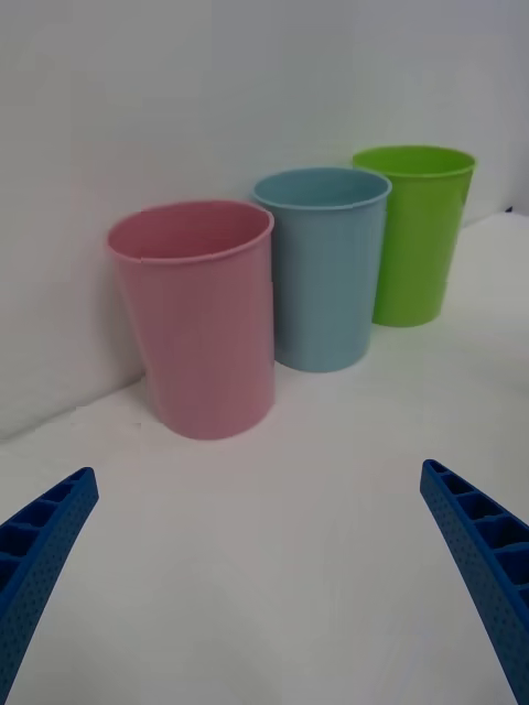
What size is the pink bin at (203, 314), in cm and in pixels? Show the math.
True span ~ 26.5 cm
Edges: (189, 202), (192, 437)
Span in pixels = sqrt((192 - 189)**2 + (437 - 202)**2) = 235 px
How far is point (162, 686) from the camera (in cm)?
29.9
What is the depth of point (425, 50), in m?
0.62
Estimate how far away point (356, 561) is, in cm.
36.3
